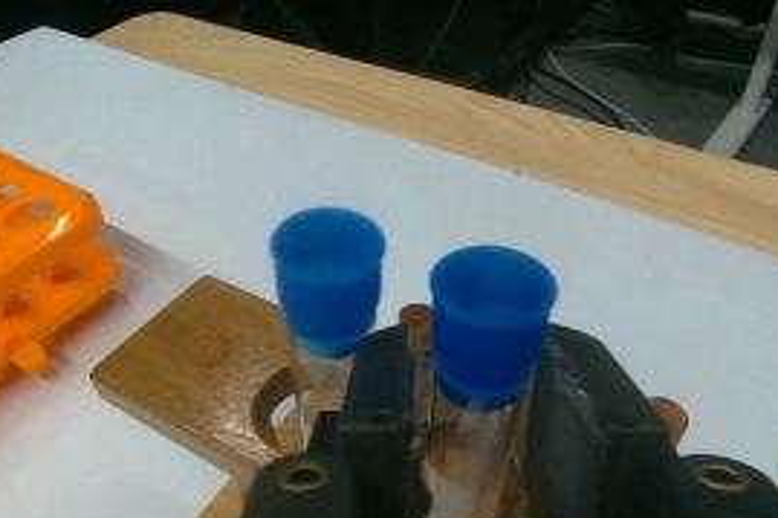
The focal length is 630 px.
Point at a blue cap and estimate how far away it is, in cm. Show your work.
Position in the image: (493, 285)
Opposite edges: (494, 247), (494, 406)
Span in the image = 406 - 247 = 159 px
Actual span: about 1.9 cm
Distance from the camera = focal length * actual span / span in the image = 630 * 1.9 / 159 = 7.5 cm
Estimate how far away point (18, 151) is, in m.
0.353
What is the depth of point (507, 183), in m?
0.306
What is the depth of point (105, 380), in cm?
12.7
